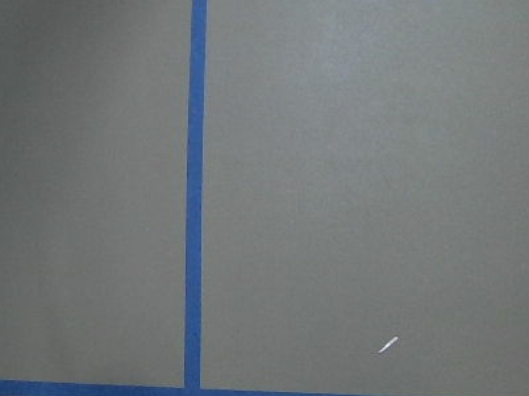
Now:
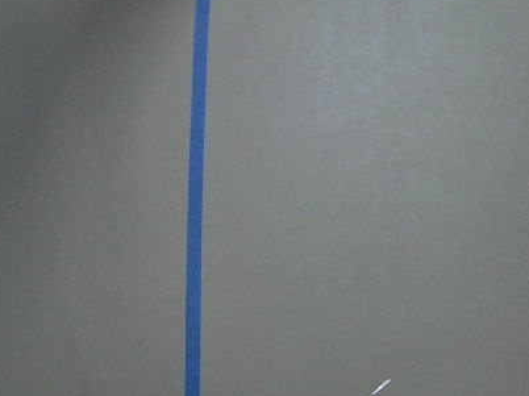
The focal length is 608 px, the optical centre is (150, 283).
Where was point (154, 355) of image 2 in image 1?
[152, 312]
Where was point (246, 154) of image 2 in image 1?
[249, 103]
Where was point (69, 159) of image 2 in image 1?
[61, 106]
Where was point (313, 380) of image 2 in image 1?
[318, 338]
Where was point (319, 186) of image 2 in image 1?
[324, 136]
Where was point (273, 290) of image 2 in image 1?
[276, 244]
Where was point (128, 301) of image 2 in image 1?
[124, 256]
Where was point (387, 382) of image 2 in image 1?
[394, 340]
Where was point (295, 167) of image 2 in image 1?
[299, 117]
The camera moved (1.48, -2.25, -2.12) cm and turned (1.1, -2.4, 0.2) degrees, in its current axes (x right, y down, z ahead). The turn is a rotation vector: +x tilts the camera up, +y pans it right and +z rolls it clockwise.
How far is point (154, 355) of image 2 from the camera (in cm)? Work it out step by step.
In image 1: (152, 312)
Lens distortion: small
Corrected for the turn = (152, 312) rotated by (-1.1, 2.4, -0.2) degrees = (178, 324)
Parallax in y = 324 - 355 = -31 px
Pixels from centre = 324 - 283 = 41 px
Depth = (focal length · move down - pixels from centre · move ahead) / parallax = (608 · (-2.25) - 41 · (-2.12)) / (-31) = (-1368 - (-86.92)) / (-31) = -1281.08 / (-31) = 41.3 cm
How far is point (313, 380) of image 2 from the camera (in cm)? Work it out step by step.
In image 1: (318, 338)
Lens distortion: small
Corrected for the turn = (318, 338) rotated by (-1.1, 2.4, -0.2) degrees = (346, 350)
Parallax in x = 346 - 313 = 33 px
Pixels from centre = 346 - 150 = 196 px
Depth = (focal length · move right - pixels from centre · move ahead) / parallax = (608 · 1.48 - 196 · (-2.12)) / 33 = (899.84 - (-415.52)) / 33 = 1315.36 / 33 = 39.9 cm
